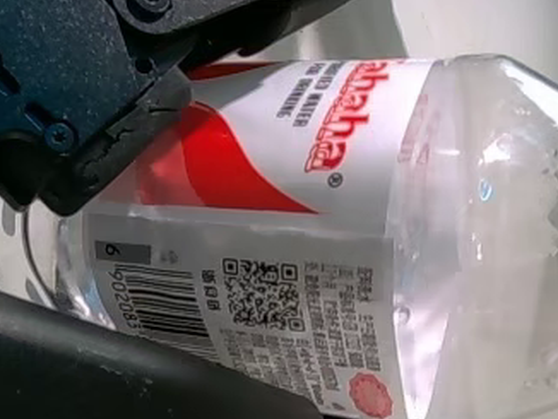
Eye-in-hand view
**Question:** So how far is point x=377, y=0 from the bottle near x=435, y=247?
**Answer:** 0.292 m

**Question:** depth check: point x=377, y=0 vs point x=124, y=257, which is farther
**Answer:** Point x=377, y=0

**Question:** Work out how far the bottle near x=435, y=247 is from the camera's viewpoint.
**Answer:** 0.089 m

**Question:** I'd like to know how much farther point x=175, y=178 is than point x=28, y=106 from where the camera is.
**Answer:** 0.023 m

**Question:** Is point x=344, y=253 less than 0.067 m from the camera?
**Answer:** No

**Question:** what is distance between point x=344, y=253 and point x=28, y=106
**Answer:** 0.043 m

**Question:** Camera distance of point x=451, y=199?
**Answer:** 0.090 m

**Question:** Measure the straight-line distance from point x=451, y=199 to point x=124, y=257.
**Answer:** 0.050 m

